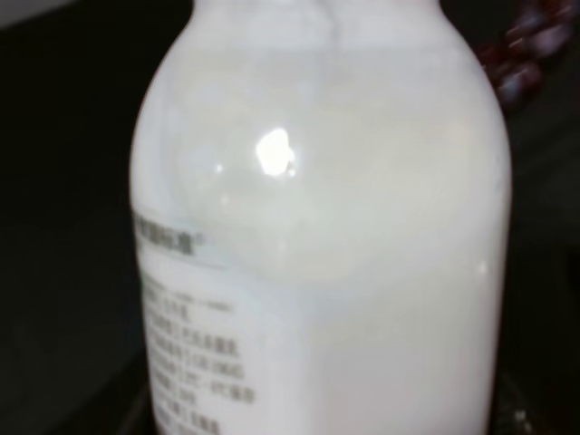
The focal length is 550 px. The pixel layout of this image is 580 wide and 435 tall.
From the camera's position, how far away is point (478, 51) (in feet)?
1.370

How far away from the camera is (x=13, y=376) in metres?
0.341

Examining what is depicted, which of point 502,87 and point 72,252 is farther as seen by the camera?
point 502,87

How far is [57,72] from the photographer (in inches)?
16.02

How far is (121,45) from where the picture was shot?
1.364ft

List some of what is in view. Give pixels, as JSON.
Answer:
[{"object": "bottle", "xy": [326, 227]}]

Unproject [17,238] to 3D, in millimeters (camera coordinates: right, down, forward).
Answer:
(-180, 15, 368)

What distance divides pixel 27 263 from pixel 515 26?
38.9 cm

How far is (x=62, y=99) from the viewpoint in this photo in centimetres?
40.0

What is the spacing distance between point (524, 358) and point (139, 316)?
249 mm

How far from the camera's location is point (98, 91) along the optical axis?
403 millimetres

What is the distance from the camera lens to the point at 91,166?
0.385m

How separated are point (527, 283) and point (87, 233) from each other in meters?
0.297

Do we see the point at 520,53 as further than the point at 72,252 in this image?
Yes

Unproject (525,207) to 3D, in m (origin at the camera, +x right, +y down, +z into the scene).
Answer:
(0.165, -0.005, 0.391)

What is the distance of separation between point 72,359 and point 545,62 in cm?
39.4

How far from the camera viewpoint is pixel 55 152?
0.387m
